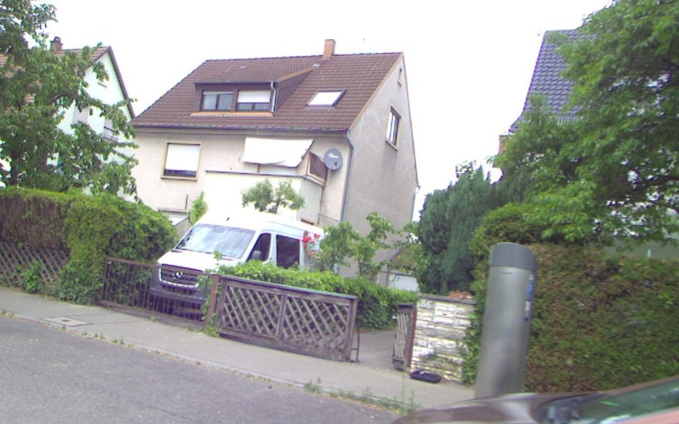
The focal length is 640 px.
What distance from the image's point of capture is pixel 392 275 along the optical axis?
25897 mm

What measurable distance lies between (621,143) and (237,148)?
18.5 m

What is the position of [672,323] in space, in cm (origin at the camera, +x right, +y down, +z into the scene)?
(397, 131, 819)

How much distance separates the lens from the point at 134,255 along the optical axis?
13.3 metres

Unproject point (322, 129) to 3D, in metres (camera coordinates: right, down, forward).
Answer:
(-0.73, -3.03, 24.87)

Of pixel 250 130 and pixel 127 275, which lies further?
pixel 250 130

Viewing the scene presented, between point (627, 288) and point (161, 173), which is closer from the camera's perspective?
point (627, 288)

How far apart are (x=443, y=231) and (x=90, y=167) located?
11.3m

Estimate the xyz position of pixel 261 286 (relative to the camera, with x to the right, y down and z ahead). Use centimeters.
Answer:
(-136, 123, 1096)

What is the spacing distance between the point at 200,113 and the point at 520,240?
21116 millimetres

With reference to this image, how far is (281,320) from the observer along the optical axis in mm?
10672

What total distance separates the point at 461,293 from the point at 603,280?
285 cm

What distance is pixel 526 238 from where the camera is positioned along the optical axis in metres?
9.29

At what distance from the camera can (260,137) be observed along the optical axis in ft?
86.0

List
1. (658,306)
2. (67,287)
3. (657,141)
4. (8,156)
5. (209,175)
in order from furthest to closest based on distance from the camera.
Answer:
(209,175) > (8,156) > (67,287) > (657,141) > (658,306)

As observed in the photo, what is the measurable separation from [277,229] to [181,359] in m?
6.51

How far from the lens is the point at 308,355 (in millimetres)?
10365

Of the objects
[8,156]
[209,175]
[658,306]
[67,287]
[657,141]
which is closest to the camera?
[658,306]

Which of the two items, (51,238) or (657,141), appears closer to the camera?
(657,141)

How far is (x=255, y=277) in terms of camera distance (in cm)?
1203

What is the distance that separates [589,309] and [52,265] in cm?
1049

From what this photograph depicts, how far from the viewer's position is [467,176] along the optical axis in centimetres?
1261

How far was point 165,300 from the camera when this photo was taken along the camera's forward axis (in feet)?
39.3
